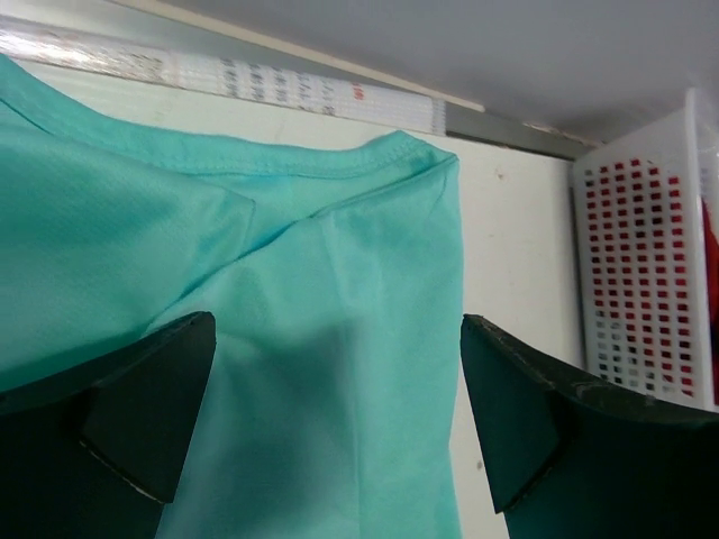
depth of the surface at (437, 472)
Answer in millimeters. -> Around 239mm
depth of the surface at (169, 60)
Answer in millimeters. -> Around 157mm
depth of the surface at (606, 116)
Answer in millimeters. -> Around 408mm
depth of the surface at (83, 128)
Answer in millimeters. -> Around 131mm
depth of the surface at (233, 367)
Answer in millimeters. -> Around 159mm
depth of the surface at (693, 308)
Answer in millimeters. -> Around 346mm
